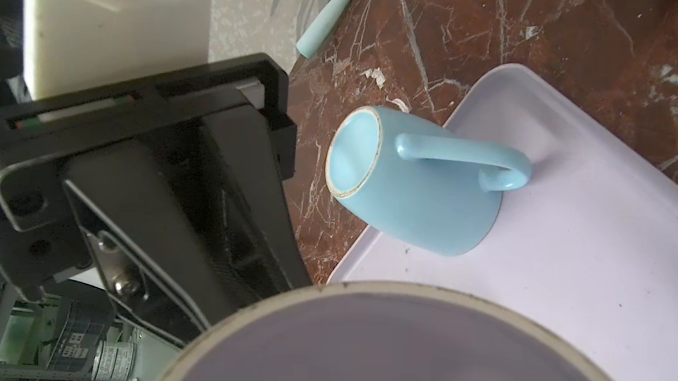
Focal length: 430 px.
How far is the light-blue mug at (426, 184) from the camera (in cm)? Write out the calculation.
Physical size ≈ 12.3 cm
Edges: (327, 152), (499, 208)
Size in pixels = √((499 - 327)² + (208 - 152)²) = 181 px
Depth = focal length × physical size / size in pixels = 430 × 12.3 / 181 = 29.2 cm
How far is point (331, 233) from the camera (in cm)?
46.7
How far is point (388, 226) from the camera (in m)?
0.29
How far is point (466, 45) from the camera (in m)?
0.38
